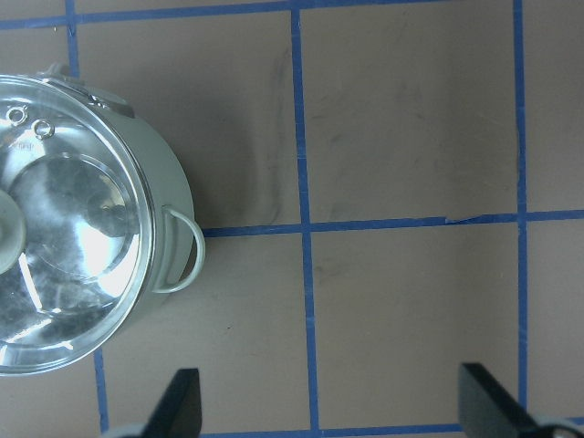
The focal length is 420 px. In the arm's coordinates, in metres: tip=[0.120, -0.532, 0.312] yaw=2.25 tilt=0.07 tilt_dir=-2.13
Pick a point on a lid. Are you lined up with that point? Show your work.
Lid: pixel (76, 221)
Spot straight below the gripper: (312, 264)
Offset right in the picture ≈ -0.204 m
Offset up in the picture ≈ 0.055 m
Picture right, in the arm's axes = (cos(yaw), sin(yaw)) = (cos(2.25), sin(2.25)) = (-0.628, 0.778)
Picture up, in the arm's axes = (-sin(yaw), cos(yaw)) = (-0.778, -0.628)
Move = offset right * picture right + offset up * picture up = -0.204 * (-0.628, 0.778) + 0.055 * (-0.778, -0.628) = (0.085, -0.193) m
Goal = tip + move = (0.120, -0.532) + (0.085, -0.193) = (0.205, -0.725) m
Distance to move = sqrt(0.085^2 + (-0.193)^2) = 0.211 m
Lined up (within 0.02 m)? 0.211 >= 0.02, so no
